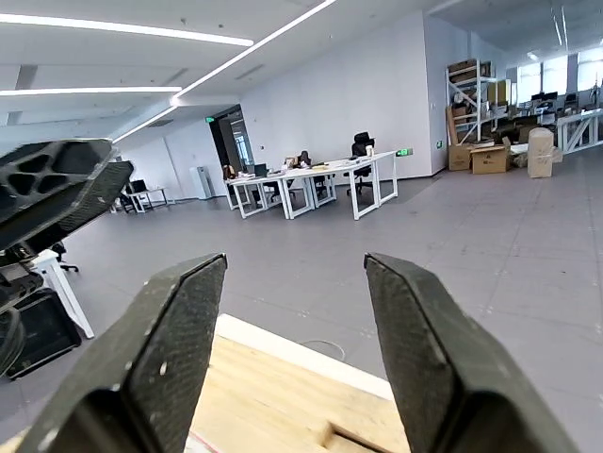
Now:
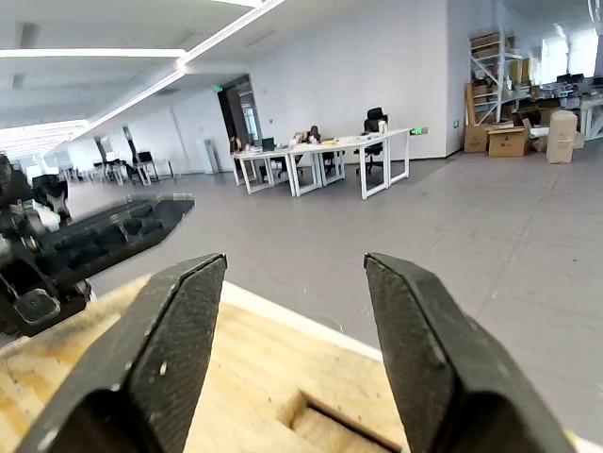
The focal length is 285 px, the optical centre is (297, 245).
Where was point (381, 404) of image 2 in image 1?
[389, 429]
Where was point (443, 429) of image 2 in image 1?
on the gripper
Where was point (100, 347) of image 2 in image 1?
on the gripper
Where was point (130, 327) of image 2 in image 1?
on the gripper
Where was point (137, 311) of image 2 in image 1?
on the gripper
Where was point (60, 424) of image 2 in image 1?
on the gripper
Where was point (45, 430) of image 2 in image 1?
on the gripper
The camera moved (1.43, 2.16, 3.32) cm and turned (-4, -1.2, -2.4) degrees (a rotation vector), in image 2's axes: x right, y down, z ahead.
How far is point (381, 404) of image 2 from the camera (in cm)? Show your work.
Match in image 1: (389, 429)
Lens distortion: small
Corrected for the turn = (389, 429) rotated by (4, 1.2, 2.4) degrees = (385, 407)
Parallax in x = 385 - 381 = 4 px, too small to triangulate
Depth ≈ 31.4 cm
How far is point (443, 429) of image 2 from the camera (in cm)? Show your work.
Match in image 1: it moves with the camera, so can't triangulate
Depth ≈ 5.5 cm
